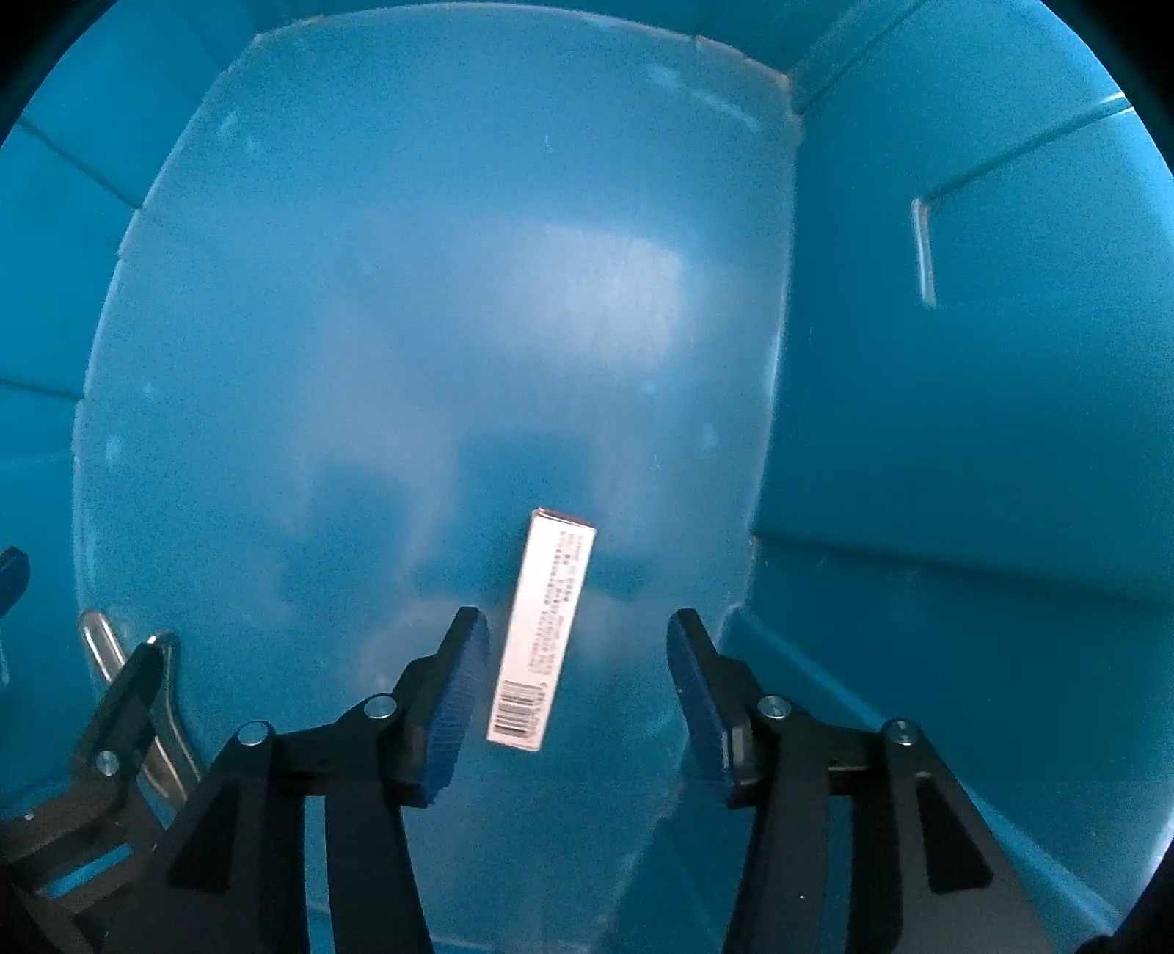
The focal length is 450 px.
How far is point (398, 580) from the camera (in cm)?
14.7
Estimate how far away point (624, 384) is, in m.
0.155
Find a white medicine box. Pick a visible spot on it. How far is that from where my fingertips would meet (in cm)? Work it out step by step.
Where the fingertips would meet: at (584, 624), depth ≈ 12.9 cm
White medicine box: at (547, 632), depth ≈ 12.2 cm
Ahead = object depth − fingertip depth = 12.2 − 12.9 = -0.7 cm
Right of the fingertips ≈ -1.0 cm
Down from the fingertips ≈ 0.0 cm
Distance = √(ahead² + right² + down²) = √((-0.7)² + (-1.0)² + 0.0²) = 1.2 cm
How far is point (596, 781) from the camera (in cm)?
16.5
